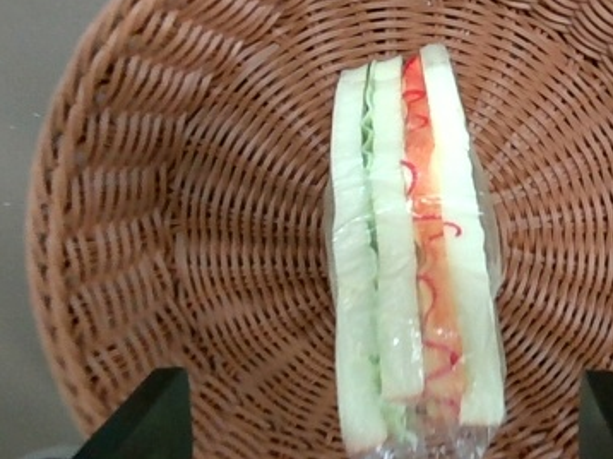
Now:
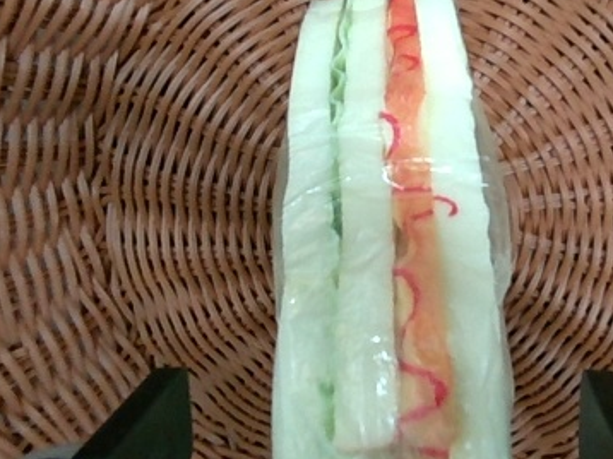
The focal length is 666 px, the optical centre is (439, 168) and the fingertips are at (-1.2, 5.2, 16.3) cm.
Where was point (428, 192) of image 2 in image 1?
[439, 219]
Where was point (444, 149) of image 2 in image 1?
[450, 188]
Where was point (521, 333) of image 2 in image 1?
[512, 329]
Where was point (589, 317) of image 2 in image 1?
[566, 315]
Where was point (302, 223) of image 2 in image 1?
[348, 244]
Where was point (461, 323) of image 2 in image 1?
[467, 311]
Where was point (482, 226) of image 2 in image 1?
[479, 243]
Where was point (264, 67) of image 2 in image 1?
[303, 122]
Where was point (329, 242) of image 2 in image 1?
[369, 257]
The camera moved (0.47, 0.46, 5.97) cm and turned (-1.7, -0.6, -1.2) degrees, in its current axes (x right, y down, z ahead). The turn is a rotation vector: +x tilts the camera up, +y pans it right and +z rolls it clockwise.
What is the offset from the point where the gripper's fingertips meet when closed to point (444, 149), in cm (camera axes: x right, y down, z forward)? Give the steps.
Same point in image 1: (450, 188)
Lens distortion: small
Corrected for the turn = (450, 188) rotated by (1.7, 0.6, 1.2) degrees = (457, 169)
Parallax in y = 169 − 149 = 20 px
Pixels from centre = 169 − 168 = 1 px
Depth = (focal length × move down − pixels from centre × move ahead) / parallax = (666 × 0.46 − 1 × 5.97) / 20 = (306.36 − 5.97) / 20 = 300.39 / 20 = 15.0 cm
Right of the camera = (x − centre x) × depth / focal length = (444 − 439) × 15.0 / 666 = 0.1 cm
Down from the camera = (y − centre y) × depth / focal length = (149 − 168) × 15.0 / 666 = -0.4 cm
From the fingertips = (right, down, depth) − fingertips = (0.1, -0.4, 15.0) − (-1.2, 5.2, 16.3) = (1.3, -5.6, -1.3) cm
Between the fingers? no
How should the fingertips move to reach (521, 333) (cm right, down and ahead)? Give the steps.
Same point in image 1: (512, 329)
Lens distortion: small
Corrected for the turn = (512, 329) rotated by (1.7, 0.6, 1.2) degrees = (515, 310)
Parallax in y = 310 − 333 = -23 px
Pixels from centre = 310 − 168 = 142 px
Depth = (focal length × move down − pixels from centre × move ahead) / parallax = (666 × 0.46 − 142 × 5.97) / (-23) = (306.36 − 847.74) / (-23) = -541.38 / (-23) = 23.5 cm
Right of the camera = (x − centre x) × depth / focal length = (521 − 439) × 23.5 / 666 = 2.9 cm
Down from the camera = (y − centre y) × depth / focal length = (333 − 168) × 23.5 / 666 = 5.8 cm
From the fingertips = (right, down, depth) − fingertips = (2.9, 5.8, 23.5) − (-1.2, 5.2, 16.3) = (4.1, 0.6, 7.2) cm
Between the fingers? no
